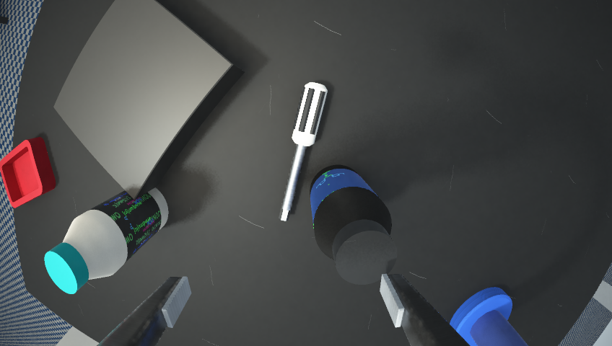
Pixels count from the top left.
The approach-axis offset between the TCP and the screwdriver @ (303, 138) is 9.8 centimetres.
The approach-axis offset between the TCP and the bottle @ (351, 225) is 1.7 centimetres.
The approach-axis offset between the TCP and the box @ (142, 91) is 7.5 centimetres.
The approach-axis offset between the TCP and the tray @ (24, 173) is 11.3 centimetres.
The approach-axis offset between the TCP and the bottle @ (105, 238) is 2.9 centimetres.
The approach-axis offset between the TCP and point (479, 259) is 11.8 centimetres.
